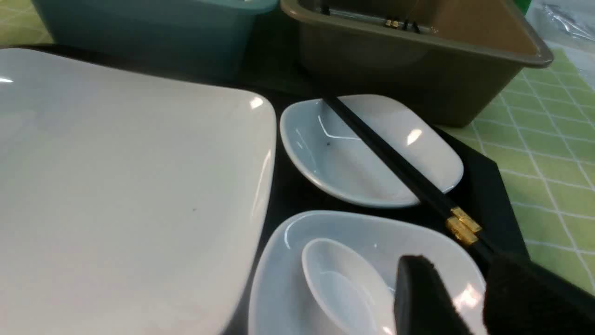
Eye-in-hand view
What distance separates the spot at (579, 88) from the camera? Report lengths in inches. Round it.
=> The camera is 22 in from the spot at (579, 88).
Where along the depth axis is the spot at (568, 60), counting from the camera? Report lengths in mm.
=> 632 mm or so.
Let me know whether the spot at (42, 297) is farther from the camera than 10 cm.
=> yes
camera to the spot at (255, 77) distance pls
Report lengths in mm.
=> About 427 mm from the camera.
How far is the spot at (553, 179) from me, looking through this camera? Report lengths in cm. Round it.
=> The camera is 40 cm from the spot at (553, 179).
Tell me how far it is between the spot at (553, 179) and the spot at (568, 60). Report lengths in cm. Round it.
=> Somewhere around 33 cm.
